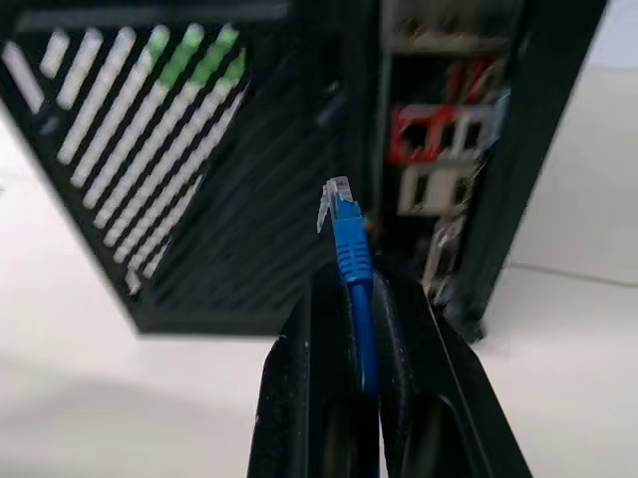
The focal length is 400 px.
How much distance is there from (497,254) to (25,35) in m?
0.186

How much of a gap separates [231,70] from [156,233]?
0.086 meters

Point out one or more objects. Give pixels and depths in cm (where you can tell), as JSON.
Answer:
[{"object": "blue ethernet cable", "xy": [351, 249]}, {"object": "connectors", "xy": [432, 156], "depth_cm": 13.8}]

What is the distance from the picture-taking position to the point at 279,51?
0.375 ft

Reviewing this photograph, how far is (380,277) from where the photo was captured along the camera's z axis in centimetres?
7.9

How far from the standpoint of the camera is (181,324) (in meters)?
0.220

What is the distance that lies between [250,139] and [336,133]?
3.0cm

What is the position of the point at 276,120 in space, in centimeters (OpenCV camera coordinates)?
(-1.2, -3.9, 13.1)

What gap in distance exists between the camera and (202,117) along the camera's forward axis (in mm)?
133

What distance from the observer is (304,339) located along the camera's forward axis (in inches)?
2.54

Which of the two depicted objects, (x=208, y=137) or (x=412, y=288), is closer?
(x=412, y=288)

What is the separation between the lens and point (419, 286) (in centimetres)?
7.5

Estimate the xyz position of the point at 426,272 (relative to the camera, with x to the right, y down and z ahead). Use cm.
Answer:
(5.3, 1.6, 18.4)

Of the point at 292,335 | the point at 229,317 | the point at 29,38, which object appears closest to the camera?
the point at 292,335

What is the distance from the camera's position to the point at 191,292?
0.203 metres

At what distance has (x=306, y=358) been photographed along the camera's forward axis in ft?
0.202

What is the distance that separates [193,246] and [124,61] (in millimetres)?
82

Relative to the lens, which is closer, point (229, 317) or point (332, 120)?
point (332, 120)
